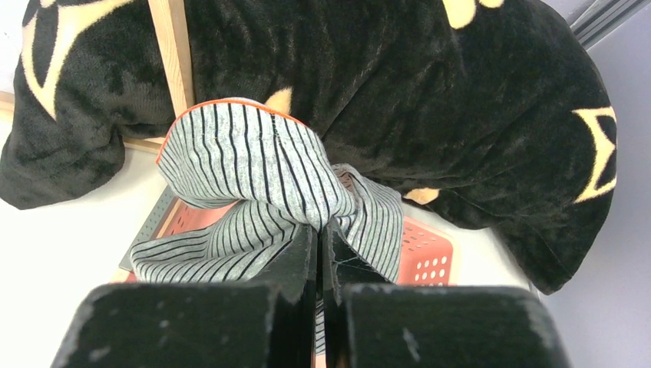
greater camera distance (the point at <221, 82>, the point at <566, 320>) = point at <566, 320>
camera-to-point at <81, 66> distance (centimetres) = 23.6
depth of the point at <180, 220> (centimetres) = 33.3
distance between the point at <593, 113> and the point at <543, 152> (centimetres) = 6.4
